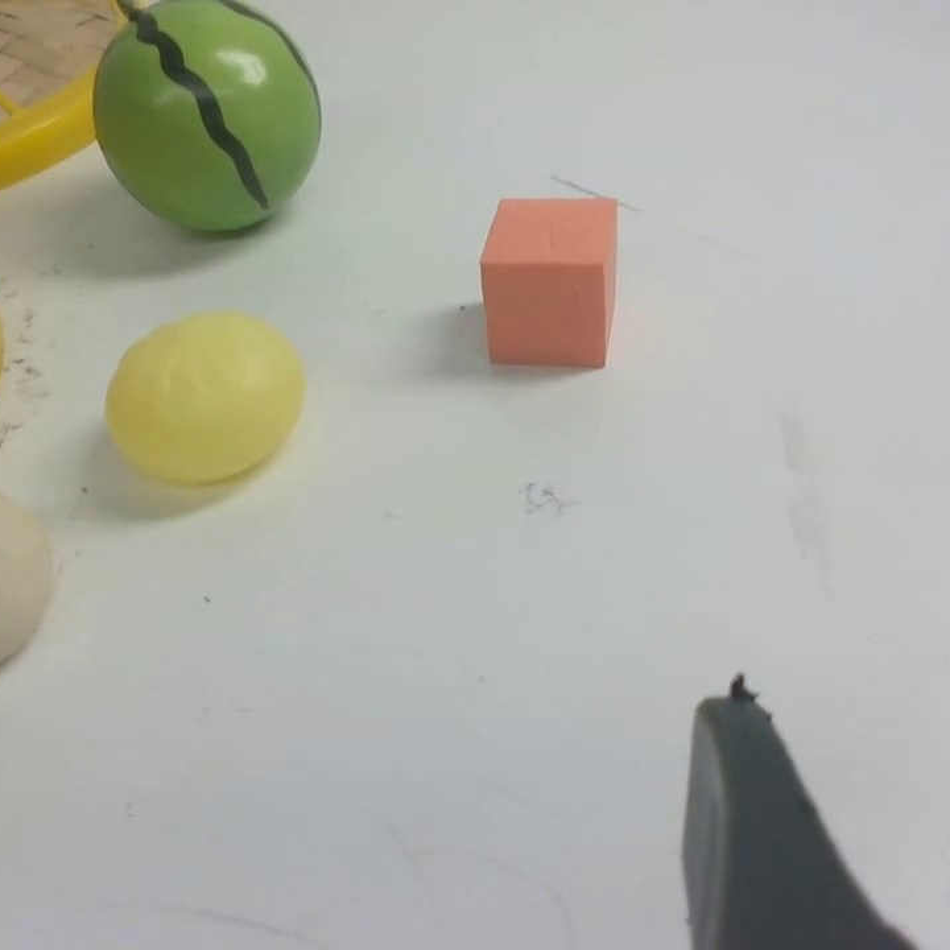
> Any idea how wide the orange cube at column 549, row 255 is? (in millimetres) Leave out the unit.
35
